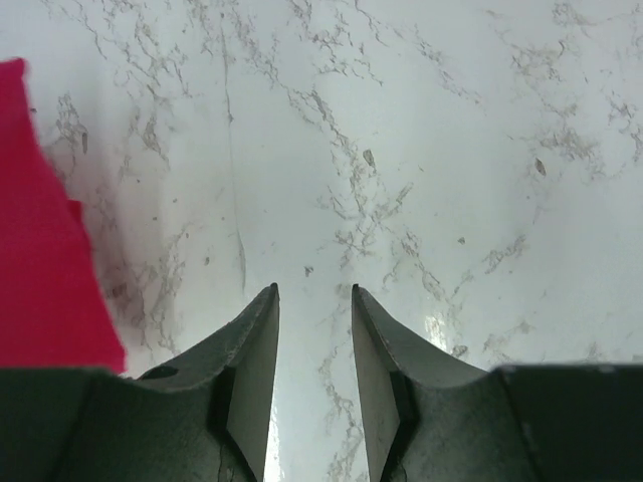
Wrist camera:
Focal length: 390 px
**Question:** Which is more close to camera, the spot at 246,44 or the spot at 579,289?
**Answer:** The spot at 579,289

**Question:** From where the camera stands, is the spot at 189,206 or the spot at 255,373 closer?
**Answer:** The spot at 255,373

**Question:** What's the distance between the spot at 519,185 and the spot at 255,373 in cm?
**Answer:** 27.0 centimetres

**Question:** Along the viewing direction, how far away is the spot at 519,185 in cm?
**Answer:** 29.4 centimetres

**Question:** How far back from the lens is the spot at 595,92 in cm?
**Answer:** 29.3 centimetres

**Question:** Roughly how far is the spot at 595,92 from the spot at 163,134 in the actual scene in cm?
**Answer:** 34.6 centimetres

**Question:** Under 60 centimetres from the camera, the spot at 163,134?
**Answer:** Yes

